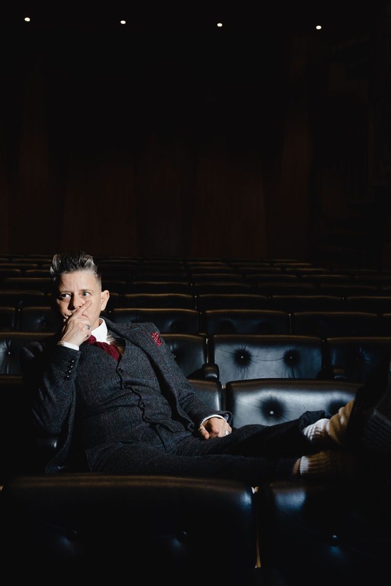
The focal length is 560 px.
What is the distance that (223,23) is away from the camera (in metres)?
7.48

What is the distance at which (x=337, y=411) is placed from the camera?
138cm

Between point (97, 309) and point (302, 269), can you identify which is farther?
point (302, 269)

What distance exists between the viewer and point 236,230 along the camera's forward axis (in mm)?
9188

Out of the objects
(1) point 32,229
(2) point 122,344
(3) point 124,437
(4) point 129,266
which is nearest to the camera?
(3) point 124,437

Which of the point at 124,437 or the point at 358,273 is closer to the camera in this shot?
the point at 124,437

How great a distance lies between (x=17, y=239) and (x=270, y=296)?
652cm

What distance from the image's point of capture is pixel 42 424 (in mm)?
1207

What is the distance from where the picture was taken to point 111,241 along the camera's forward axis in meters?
9.10

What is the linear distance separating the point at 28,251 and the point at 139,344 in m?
7.62

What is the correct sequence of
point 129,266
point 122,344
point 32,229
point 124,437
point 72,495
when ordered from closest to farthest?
point 72,495 → point 124,437 → point 122,344 → point 129,266 → point 32,229

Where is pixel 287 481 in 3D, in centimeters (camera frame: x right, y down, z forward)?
(15, 30, 89)

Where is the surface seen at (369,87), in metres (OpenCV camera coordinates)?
(2.19, -2.59, 7.09)

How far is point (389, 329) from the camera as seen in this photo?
8.28 ft

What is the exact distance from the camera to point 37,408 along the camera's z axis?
121cm

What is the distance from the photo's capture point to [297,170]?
850 cm

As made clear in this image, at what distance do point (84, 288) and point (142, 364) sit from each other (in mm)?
240

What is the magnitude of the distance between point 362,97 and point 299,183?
4.86 ft

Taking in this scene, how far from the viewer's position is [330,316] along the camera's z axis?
2550mm

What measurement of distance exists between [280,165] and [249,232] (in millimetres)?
1165

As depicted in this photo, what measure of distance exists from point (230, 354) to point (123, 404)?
73cm

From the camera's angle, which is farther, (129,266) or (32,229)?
(32,229)

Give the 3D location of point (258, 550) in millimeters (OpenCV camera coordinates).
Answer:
(103, 420, 918)
